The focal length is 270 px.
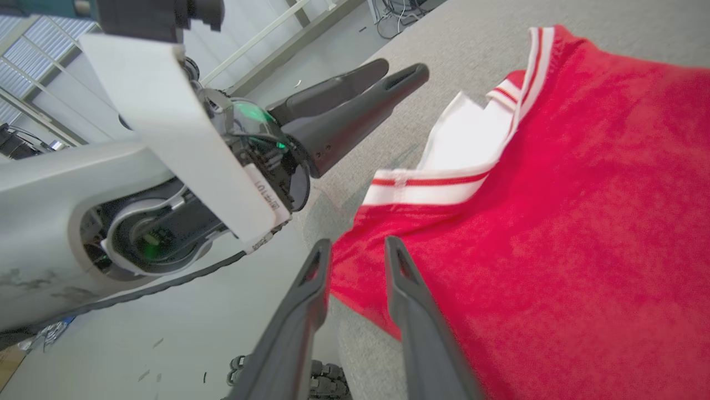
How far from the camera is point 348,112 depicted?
0.12 meters

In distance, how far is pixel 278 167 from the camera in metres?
0.12

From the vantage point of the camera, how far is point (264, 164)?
0.395 feet

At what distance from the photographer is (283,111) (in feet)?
0.51
